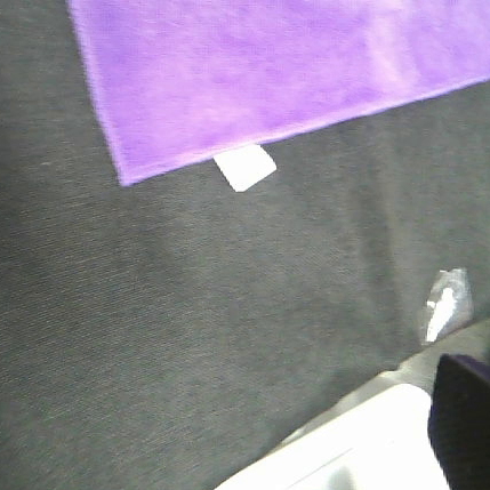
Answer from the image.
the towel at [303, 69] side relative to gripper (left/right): right
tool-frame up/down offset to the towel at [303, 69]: 5 centimetres up
